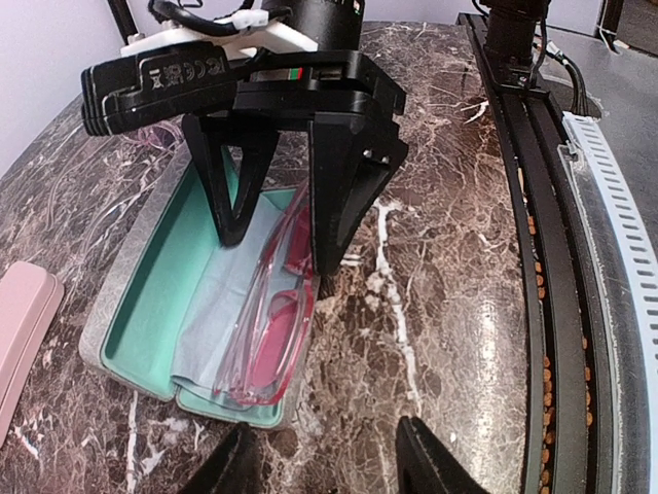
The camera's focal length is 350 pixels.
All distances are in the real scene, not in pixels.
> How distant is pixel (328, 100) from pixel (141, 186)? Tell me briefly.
Roughly 25.3 cm in a straight line.
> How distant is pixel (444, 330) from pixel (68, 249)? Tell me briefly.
Roughly 32.7 cm in a straight line.
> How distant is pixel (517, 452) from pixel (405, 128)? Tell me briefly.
Roughly 27.4 cm in a straight line.
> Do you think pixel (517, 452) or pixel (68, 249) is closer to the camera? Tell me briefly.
The nearer one is pixel (517, 452).
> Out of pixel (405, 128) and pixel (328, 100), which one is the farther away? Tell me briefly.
Pixel (405, 128) is further.
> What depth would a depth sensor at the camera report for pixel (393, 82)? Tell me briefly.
Close to 15.4 cm.
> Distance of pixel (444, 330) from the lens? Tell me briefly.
Approximately 19.3 cm.
